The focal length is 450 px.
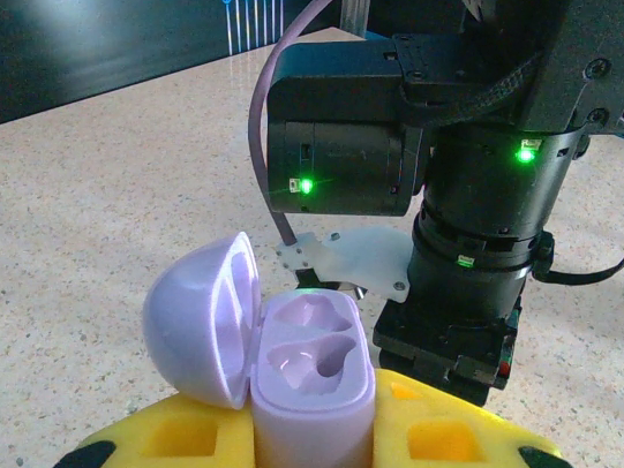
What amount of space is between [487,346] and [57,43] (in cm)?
57.4

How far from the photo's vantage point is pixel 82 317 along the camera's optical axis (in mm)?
332

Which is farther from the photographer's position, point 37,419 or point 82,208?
point 82,208

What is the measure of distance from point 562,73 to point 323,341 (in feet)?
0.360

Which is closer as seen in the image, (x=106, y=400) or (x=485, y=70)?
(x=485, y=70)

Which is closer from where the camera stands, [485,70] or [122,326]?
[485,70]

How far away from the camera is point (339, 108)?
0.168 meters

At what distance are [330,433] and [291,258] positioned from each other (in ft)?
0.628

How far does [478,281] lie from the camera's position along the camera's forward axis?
0.206 metres

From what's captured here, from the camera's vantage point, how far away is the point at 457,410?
0.070 meters

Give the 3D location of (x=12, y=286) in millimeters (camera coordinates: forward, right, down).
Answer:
(349, -236, 41)

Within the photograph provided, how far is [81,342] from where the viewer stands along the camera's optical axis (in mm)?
317

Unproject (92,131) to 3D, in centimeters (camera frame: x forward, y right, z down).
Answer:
(52.1, -25.7, -12.0)

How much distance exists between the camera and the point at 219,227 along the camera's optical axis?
0.414m

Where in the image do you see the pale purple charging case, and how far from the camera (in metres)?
(312, 406), 0.064 metres

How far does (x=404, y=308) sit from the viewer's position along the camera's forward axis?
233 mm

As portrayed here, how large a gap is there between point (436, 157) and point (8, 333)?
31.7 centimetres

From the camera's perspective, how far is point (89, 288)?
1.157ft
